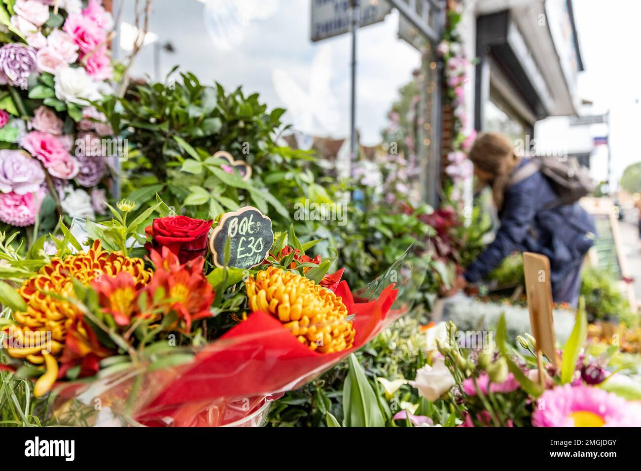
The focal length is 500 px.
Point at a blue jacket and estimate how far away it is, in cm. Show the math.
Location: (537, 229)
Edges: (468, 266), (588, 214)
Apparent span = √((588 − 468)² + (266 − 214)²) = 131 px
Physical span ≈ 66.0 cm
Distance from the camera = focal length × physical span / apparent span = 500 × 66.0 / 131 = 251.9 cm
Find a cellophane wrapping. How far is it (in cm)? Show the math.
Location: (235, 364)
Edges: (61, 423), (417, 293)
Apparent span = √((417 − 61)² + (423 − 293)²) = 379 px
Physical span ≈ 34.4 cm
Distance from the camera = focal length × physical span / apparent span = 500 × 34.4 / 379 = 45.4 cm
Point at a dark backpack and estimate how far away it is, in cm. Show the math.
Location: (559, 177)
Edges: (521, 166), (593, 187)
Apparent span = √((593 − 521)² + (187 − 166)²) = 75 px
Physical span ≈ 35.9 cm
Distance from the camera = focal length × physical span / apparent span = 500 × 35.9 / 75 = 239.3 cm
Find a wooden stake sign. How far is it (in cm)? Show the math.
Location: (541, 306)
Edges: (532, 253), (541, 371)
Apparent span = √((541 − 532)² + (371 − 253)²) = 118 px
Physical span ≈ 12.6 cm
Distance from the camera = focal length × physical span / apparent span = 500 × 12.6 / 118 = 53.4 cm
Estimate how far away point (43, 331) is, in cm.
42.3
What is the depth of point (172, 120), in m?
1.044
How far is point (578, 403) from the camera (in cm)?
43.6
